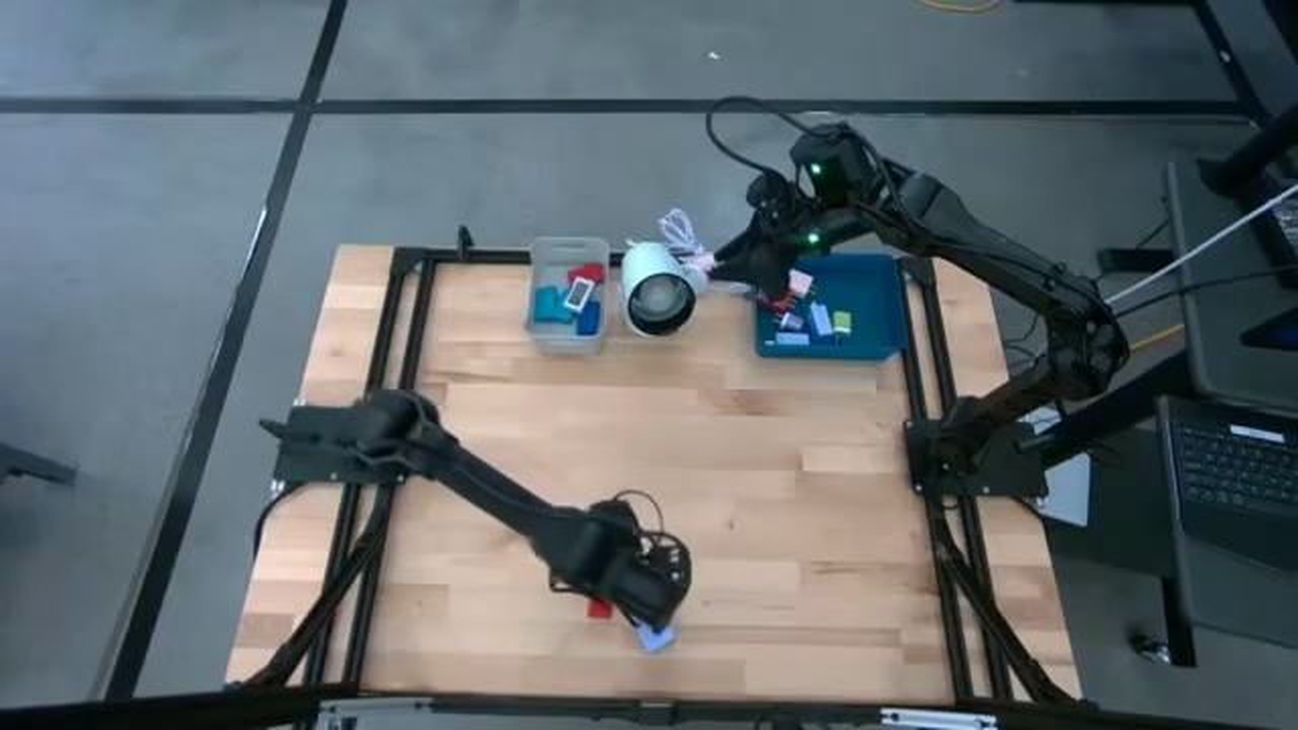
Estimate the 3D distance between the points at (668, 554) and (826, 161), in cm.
50.1
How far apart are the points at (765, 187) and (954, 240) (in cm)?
20.4
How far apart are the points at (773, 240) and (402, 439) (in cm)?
47.6
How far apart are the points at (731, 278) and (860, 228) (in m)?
0.161
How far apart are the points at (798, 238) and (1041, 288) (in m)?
0.253
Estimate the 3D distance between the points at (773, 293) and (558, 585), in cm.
46.1
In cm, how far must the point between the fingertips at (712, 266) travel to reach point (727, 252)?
2.9
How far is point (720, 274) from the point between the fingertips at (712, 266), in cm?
3.5
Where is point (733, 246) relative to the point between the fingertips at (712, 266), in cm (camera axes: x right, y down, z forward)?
2.6, -2.7, 0.4
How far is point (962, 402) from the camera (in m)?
0.914
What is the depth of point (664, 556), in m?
0.817
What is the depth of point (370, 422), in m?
0.682
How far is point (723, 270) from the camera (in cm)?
79.2
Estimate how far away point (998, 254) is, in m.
0.654
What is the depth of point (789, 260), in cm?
77.3
